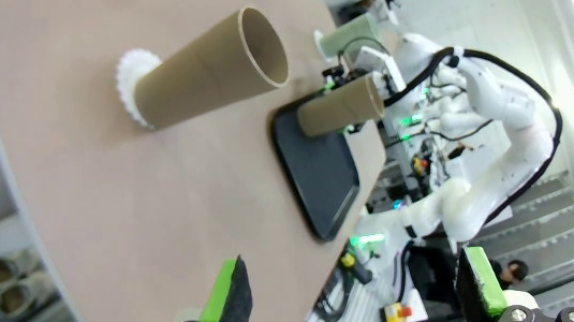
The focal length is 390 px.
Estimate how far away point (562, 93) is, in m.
4.485
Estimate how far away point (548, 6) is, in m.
4.032
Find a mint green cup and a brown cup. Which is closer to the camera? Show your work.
Mint green cup: pixel (364, 26), depth ≈ 100.7 cm
Brown cup: pixel (235, 61), depth ≈ 33.7 cm
Depths: 33.7 < 100.7
Closer to the camera: brown cup
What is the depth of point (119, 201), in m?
0.337
